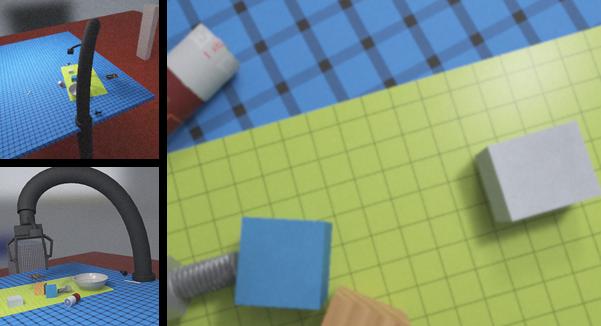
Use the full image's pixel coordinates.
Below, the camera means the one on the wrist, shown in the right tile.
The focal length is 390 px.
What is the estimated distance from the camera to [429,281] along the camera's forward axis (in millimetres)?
189

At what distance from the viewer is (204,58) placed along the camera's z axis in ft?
0.591

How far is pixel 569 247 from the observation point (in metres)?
0.194

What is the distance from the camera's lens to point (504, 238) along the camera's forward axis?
19.4 cm

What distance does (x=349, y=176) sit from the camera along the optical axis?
196mm

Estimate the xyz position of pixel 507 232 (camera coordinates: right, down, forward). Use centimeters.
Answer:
(6.0, 3.4, 19.4)

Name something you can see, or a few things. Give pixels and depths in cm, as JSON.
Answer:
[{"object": "block", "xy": [284, 262], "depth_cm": 15.6}, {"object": "battery", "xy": [183, 81], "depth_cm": 17.8}, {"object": "bolt", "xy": [181, 283], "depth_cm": 16.6}]

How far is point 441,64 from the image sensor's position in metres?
0.209

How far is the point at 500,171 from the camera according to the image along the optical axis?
177 mm

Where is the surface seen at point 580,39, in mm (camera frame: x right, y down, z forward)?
(99, -61, 213)

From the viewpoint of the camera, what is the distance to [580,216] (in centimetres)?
19.7
